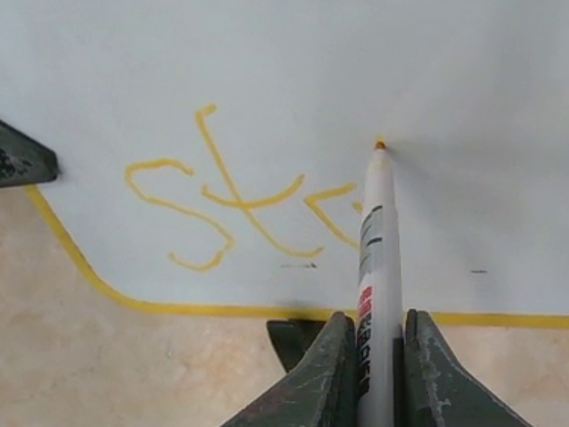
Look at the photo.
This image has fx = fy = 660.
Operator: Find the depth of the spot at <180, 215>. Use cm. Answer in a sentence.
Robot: In this image, the depth of the spot at <180, 215> is roughly 25.6 centimetres.
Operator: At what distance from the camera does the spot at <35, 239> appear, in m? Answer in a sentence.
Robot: Relative to the camera, the spot at <35, 239> sits at a depth of 0.368 metres.
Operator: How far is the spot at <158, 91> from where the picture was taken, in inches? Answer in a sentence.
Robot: The spot at <158, 91> appears at a camera distance of 8.7 inches.
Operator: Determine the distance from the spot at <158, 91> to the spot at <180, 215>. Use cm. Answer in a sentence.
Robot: The vector from the spot at <158, 91> to the spot at <180, 215> has a length of 5.2 centimetres.
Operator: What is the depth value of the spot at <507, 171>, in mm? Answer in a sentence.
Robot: Seen from the camera, the spot at <507, 171> lies at a depth of 203 millimetres.
